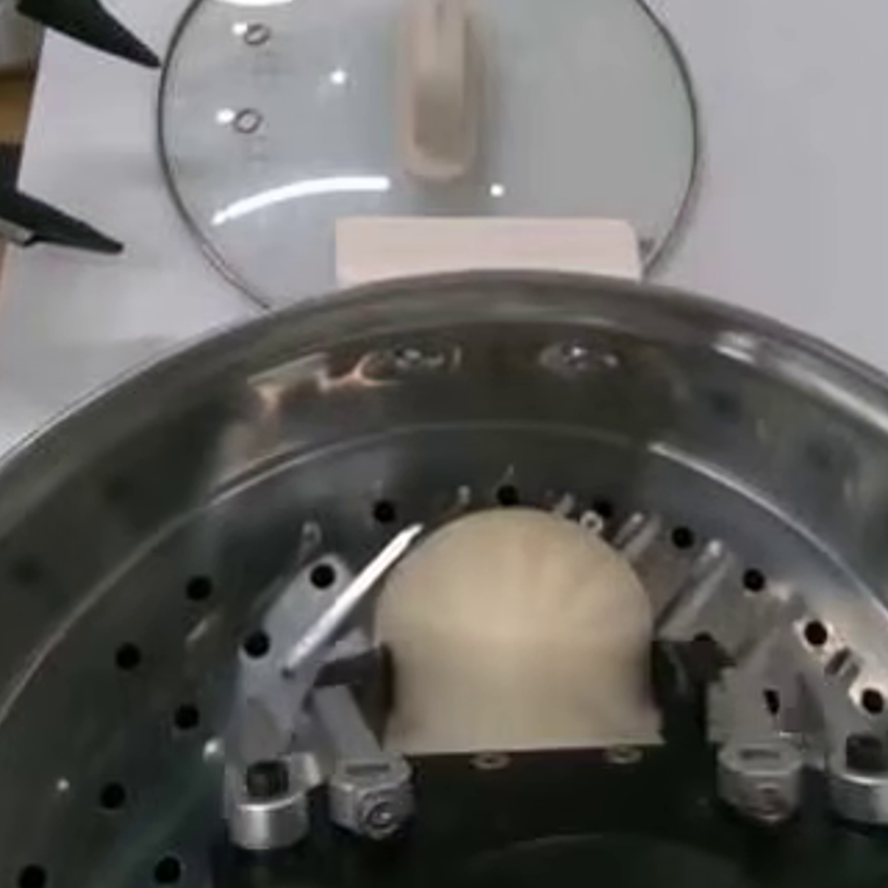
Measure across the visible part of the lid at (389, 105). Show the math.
Physical span ≈ 26.4 cm
Endpoints: (162, 131), (684, 73)
Apparent span = √((684 − 162)² + (131 − 73)²) = 525 px
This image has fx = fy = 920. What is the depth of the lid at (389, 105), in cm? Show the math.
Depth = focal length × physical span ÷ apparent span = 920 × 26.4 ÷ 525 = 46.3 cm
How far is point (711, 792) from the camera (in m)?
0.151
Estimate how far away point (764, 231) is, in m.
0.452
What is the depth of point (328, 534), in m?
0.242
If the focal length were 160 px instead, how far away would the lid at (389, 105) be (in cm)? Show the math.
Depth = focal length × physical span ÷ apparent span = 160 × 26.4 ÷ 525 = 8.0 cm
